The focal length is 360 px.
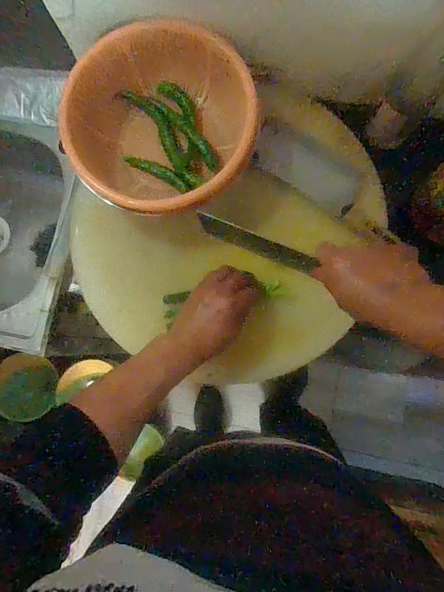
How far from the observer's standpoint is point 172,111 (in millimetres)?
540

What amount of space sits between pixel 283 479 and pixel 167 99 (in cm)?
53.2

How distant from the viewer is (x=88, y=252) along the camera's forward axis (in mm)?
538

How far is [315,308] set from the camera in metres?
0.498

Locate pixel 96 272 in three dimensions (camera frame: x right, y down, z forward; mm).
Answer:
(-193, -36, 547)

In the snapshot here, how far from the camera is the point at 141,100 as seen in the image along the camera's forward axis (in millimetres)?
527

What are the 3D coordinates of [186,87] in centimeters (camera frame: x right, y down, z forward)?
(-5.3, -31.5, 53.7)

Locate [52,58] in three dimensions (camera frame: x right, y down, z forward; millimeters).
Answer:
(-352, -495, 740)

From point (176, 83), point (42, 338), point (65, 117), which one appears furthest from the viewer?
point (42, 338)

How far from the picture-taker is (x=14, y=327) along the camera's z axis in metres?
0.668

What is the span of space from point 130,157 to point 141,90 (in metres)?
0.097

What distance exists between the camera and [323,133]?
54.9 centimetres

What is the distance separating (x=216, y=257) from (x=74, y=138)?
0.845 ft

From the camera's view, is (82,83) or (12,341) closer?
(82,83)

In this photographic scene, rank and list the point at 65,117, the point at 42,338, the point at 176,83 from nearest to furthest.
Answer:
the point at 65,117 < the point at 176,83 < the point at 42,338

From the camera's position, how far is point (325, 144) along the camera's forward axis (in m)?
0.545

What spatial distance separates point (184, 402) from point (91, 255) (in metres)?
0.274

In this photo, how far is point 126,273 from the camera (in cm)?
56.3

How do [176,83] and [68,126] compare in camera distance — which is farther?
[176,83]

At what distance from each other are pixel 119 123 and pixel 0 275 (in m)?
0.700

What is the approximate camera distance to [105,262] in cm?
55.1

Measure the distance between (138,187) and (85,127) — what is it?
10.5cm

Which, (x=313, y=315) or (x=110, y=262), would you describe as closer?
(x=313, y=315)
